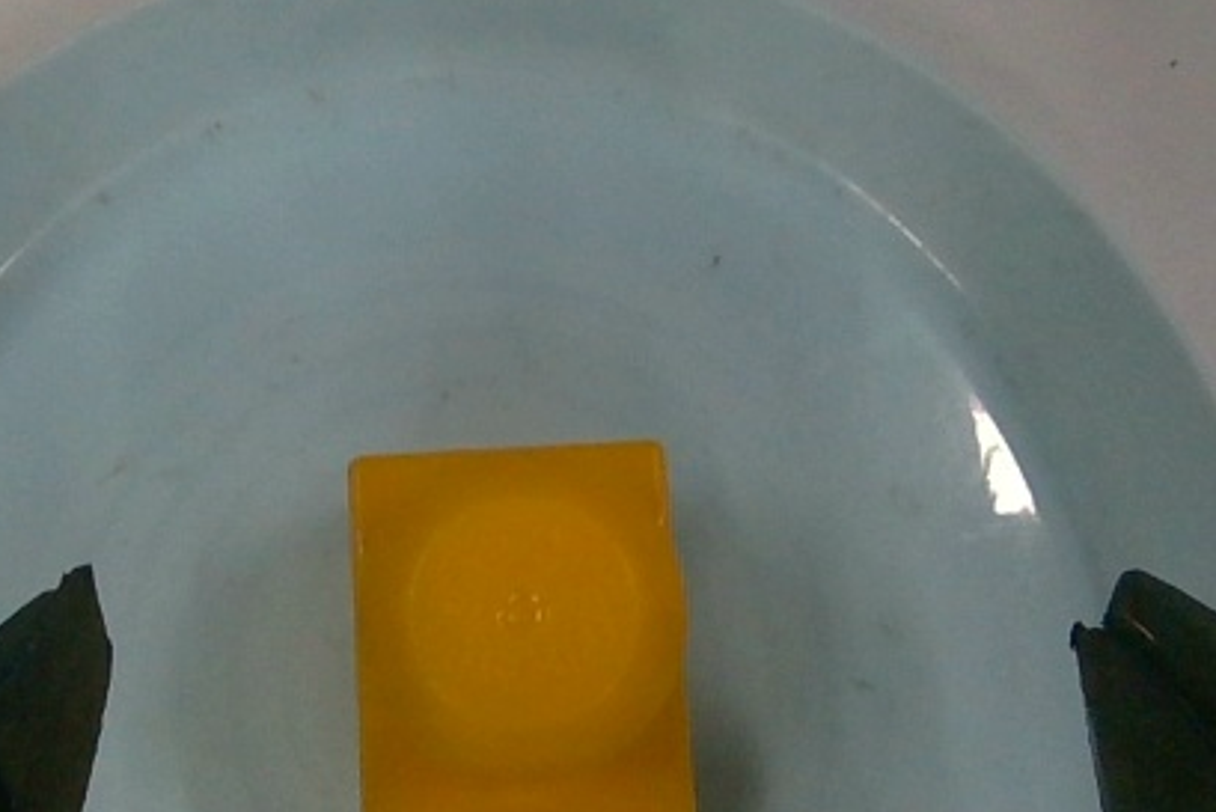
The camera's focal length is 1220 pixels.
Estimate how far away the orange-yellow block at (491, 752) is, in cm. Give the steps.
True span ≈ 2.6 cm
Edge pixels: (360, 757), (687, 747)
Span in pixels = √((687 − 360)² + (757 − 747)²) = 327 px
Depth = focal length × true span ÷ span in pixels = 1220 × 2.6 ÷ 327 = 9.7 cm
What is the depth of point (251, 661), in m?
0.145
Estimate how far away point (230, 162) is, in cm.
15.9
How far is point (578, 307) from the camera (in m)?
0.156
